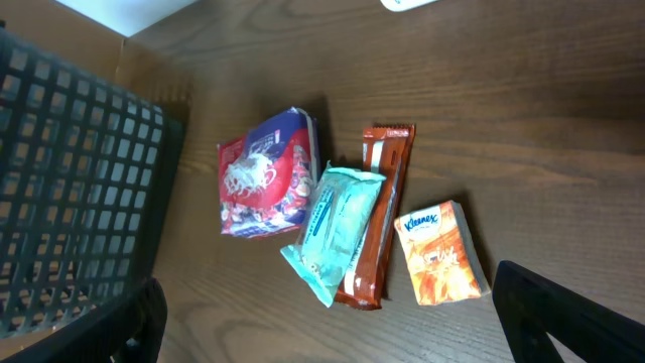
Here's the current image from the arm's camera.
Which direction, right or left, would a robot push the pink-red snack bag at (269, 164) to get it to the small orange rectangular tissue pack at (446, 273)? Right
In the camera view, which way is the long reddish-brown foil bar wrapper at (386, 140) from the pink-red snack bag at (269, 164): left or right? Right
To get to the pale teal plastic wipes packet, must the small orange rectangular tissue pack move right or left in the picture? Left
